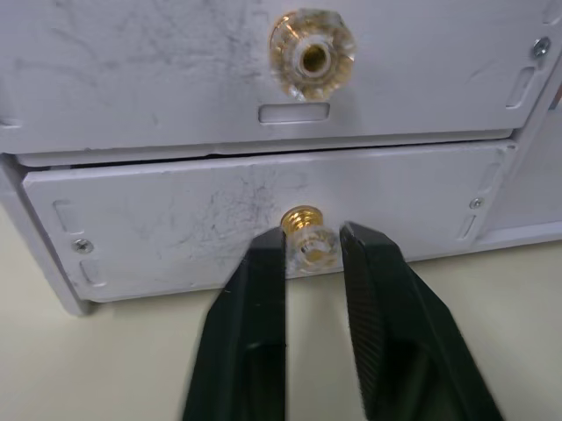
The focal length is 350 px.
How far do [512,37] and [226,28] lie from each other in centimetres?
7.8

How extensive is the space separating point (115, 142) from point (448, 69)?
92 millimetres

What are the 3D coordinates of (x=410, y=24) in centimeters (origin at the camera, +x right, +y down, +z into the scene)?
(3.3, -4.7, 8.6)

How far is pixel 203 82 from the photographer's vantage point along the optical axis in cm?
8.5

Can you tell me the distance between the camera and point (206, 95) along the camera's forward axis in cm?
8.6

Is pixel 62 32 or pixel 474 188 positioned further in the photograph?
pixel 474 188

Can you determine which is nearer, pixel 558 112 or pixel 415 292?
pixel 415 292

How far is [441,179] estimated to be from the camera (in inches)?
4.52

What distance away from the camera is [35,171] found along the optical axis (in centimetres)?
9.1

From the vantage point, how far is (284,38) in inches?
3.11

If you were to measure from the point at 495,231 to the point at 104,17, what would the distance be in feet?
0.53

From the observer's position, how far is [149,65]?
3.19 inches

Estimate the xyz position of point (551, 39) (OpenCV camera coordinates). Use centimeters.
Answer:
(7.5, -4.8, 9.5)

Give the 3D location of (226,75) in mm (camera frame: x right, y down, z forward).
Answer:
(-14, -33, 85)

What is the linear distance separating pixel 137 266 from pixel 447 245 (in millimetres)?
116

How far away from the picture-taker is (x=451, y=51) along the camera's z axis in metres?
0.09

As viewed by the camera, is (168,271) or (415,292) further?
(168,271)

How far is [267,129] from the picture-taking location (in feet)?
0.30

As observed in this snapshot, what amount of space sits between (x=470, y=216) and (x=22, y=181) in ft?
0.48

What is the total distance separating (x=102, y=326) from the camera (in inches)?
4.77

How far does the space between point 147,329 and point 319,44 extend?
0.11m
